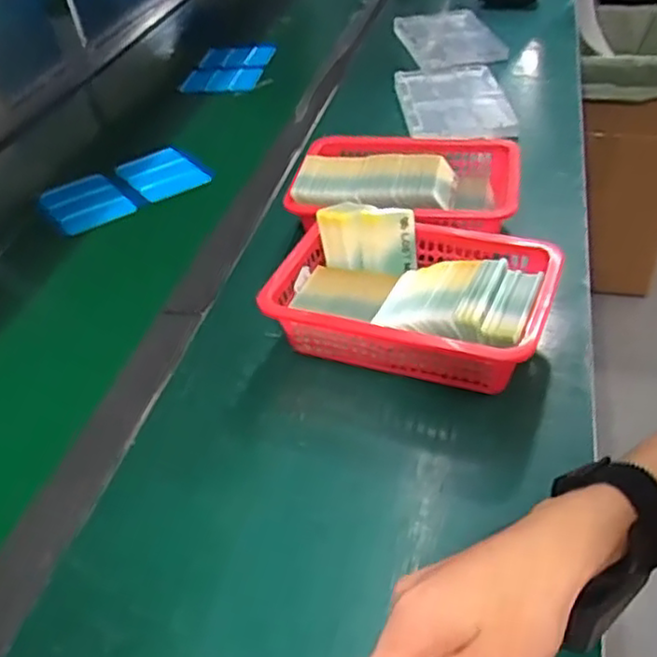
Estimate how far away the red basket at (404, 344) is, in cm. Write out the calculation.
Edge pixels: (277, 267), (545, 323)
Physical size ≈ 23.3 cm
Size in the image = √((545 - 277)² + (323 - 267)²) = 274 px
Focal length ≈ 690 px
Distance from the camera = focal length · physical size / size in the image = 690 · 23.3 / 274 = 58.7 cm
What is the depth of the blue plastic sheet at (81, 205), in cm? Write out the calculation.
Edge pixels: (38, 201), (136, 208)
Physical size ≈ 12.0 cm
Size in the image = √((136 - 38)² + (208 - 201)²) = 98 px
Distance from the camera = focal length · physical size / size in the image = 690 · 12.0 / 98 = 84.5 cm
